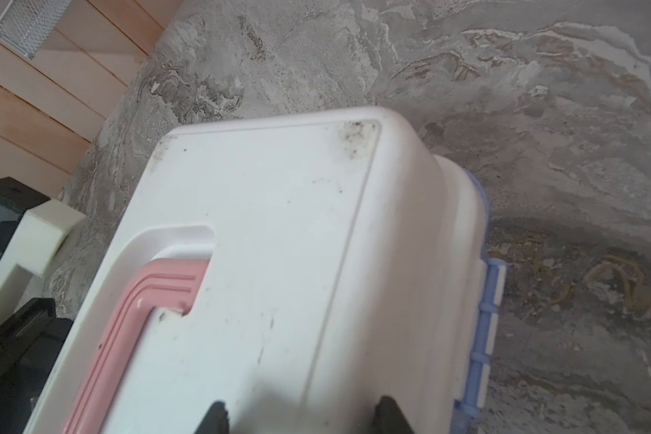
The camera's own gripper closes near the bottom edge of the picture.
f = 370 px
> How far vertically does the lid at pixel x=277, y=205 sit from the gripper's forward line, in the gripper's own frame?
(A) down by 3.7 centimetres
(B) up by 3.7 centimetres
B
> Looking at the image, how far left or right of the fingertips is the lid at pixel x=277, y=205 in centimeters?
left by 0.4 centimetres
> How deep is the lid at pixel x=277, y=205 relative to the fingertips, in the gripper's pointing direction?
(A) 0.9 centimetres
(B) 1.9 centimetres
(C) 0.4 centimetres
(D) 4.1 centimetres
D
